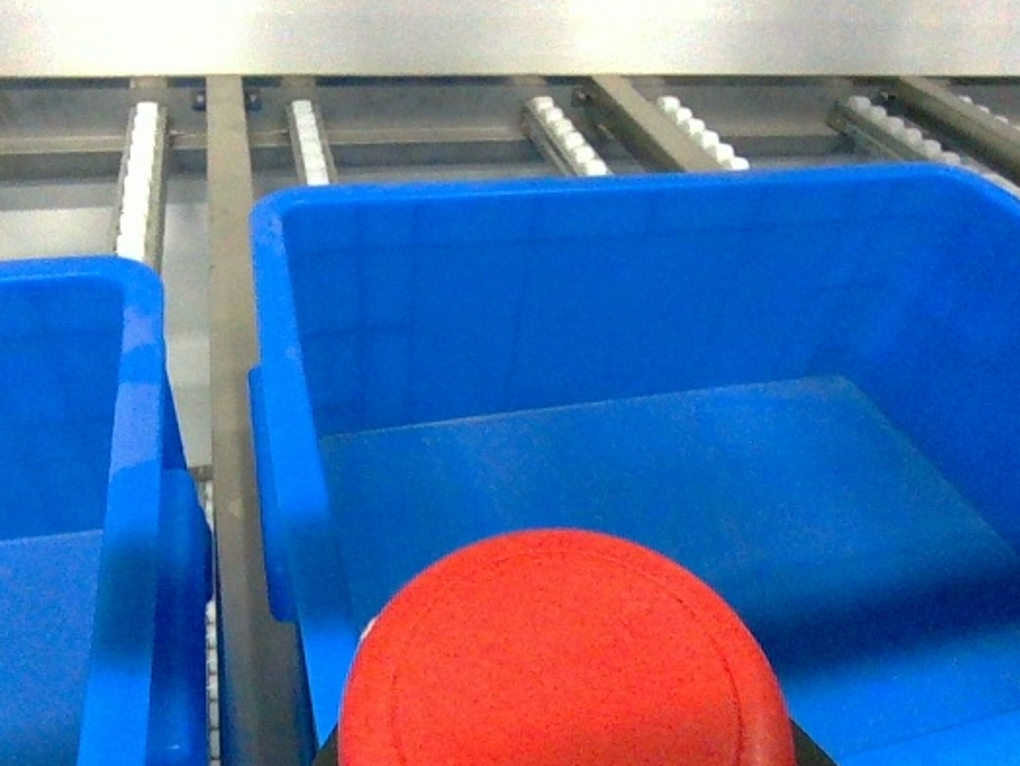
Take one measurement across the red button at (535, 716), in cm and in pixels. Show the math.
Actual span ≈ 3.8 cm
Edges: (340, 716), (787, 716)
Apparent span = 787 − 340 = 447 px
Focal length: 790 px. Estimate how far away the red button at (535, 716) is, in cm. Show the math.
Distance from the camera = focal length × actual span / apparent span = 790 × 3.8 / 447 = 6.7 cm
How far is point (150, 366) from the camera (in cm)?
28.3
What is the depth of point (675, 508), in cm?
47.5
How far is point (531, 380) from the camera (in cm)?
48.9
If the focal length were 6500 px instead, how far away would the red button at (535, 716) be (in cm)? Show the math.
Distance from the camera = focal length × actual span / apparent span = 6500 × 3.8 / 447 = 55.3 cm
